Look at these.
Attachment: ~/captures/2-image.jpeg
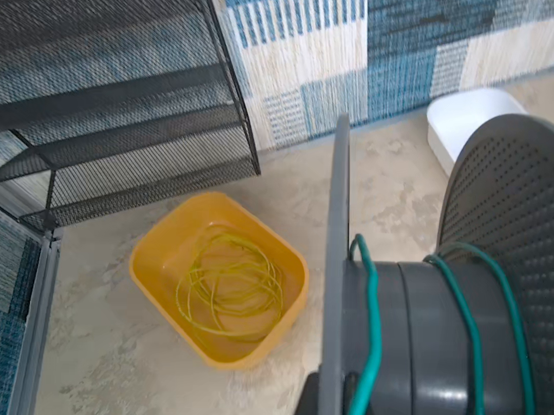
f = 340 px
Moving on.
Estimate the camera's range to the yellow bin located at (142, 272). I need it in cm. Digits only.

53.2

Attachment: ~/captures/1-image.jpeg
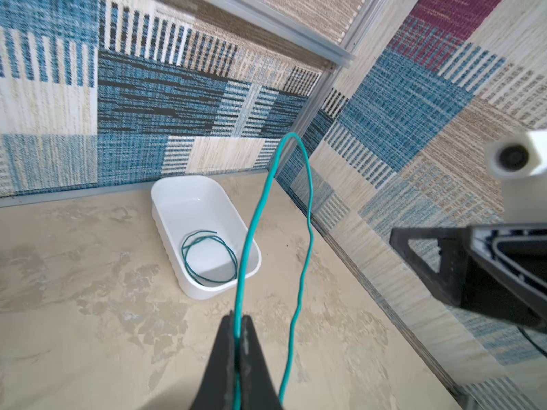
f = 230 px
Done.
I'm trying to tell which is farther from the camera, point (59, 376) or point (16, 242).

point (16, 242)

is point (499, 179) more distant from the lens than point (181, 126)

No

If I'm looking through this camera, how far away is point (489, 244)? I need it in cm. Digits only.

15.6

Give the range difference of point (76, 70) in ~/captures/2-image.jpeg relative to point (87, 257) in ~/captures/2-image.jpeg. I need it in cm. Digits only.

-9.1

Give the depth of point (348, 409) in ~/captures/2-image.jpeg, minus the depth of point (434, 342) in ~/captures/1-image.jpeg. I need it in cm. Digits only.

-56.0

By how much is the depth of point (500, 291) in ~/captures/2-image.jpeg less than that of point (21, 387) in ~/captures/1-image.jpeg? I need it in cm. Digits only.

11.8

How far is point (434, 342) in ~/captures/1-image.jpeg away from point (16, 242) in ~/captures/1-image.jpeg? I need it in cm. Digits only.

88.7

